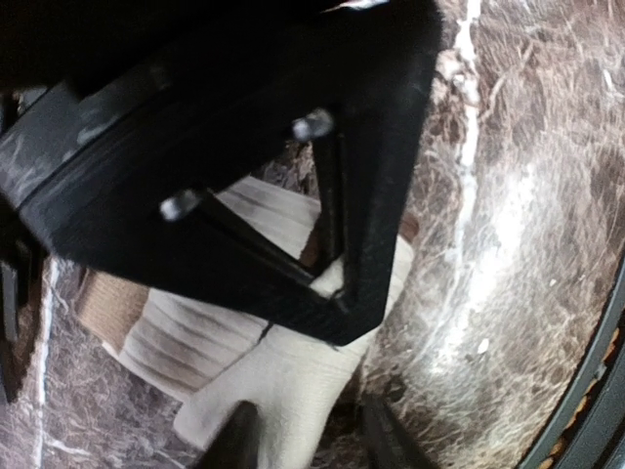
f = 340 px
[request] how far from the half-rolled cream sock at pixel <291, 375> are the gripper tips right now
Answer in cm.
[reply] My estimate: 1.6 centimeters.
